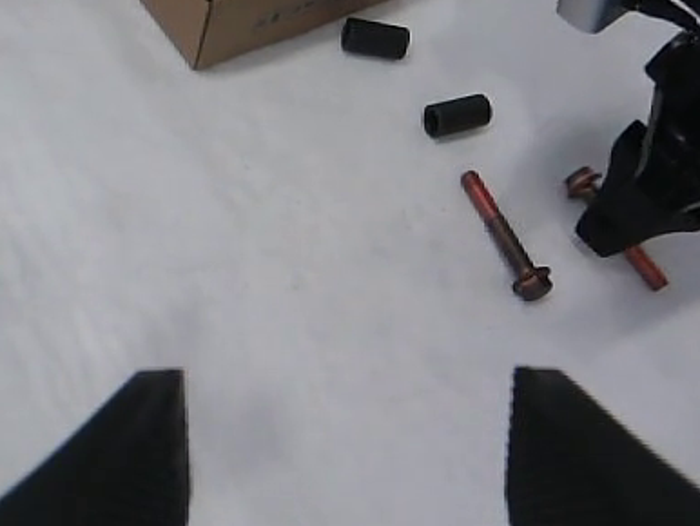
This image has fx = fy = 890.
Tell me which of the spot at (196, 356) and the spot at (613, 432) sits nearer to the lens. The spot at (613, 432).
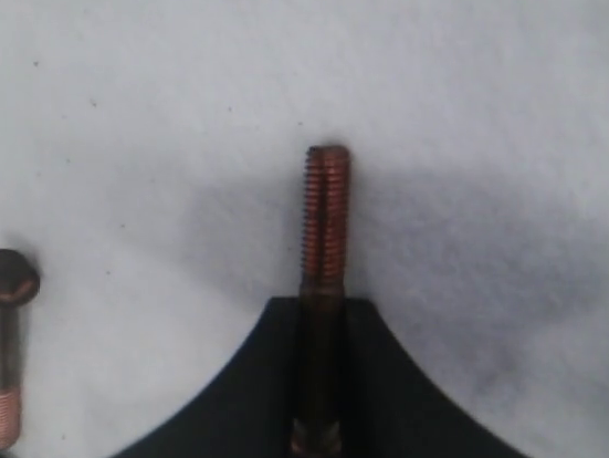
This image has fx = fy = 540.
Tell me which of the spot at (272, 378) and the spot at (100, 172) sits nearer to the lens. The spot at (272, 378).
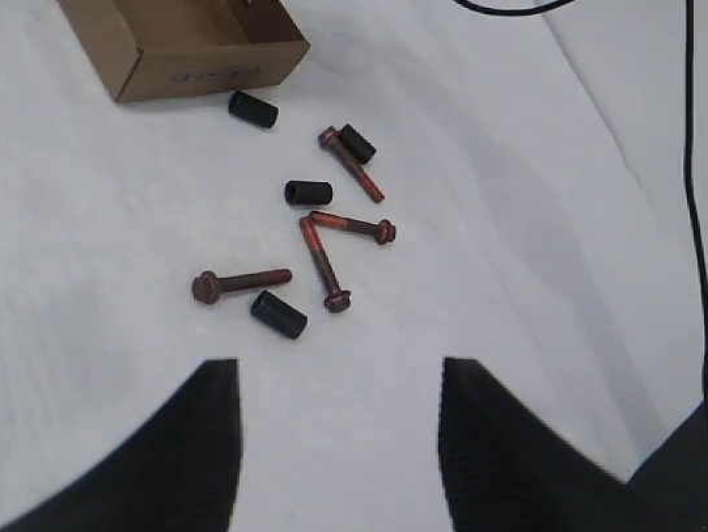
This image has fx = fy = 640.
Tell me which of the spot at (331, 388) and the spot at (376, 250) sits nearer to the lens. The spot at (331, 388).
